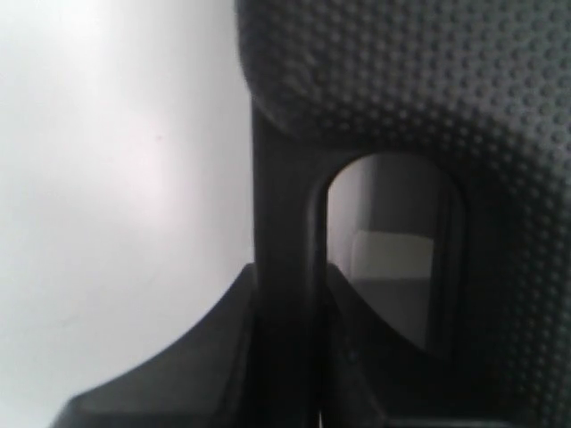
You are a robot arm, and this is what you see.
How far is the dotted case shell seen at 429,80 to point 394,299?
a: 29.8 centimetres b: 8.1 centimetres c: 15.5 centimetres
b

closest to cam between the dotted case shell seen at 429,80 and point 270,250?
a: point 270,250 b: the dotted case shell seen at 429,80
b

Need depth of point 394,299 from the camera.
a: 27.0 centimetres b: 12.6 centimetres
b

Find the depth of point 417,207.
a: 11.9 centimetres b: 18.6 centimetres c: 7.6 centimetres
a

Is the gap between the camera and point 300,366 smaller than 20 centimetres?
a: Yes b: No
a

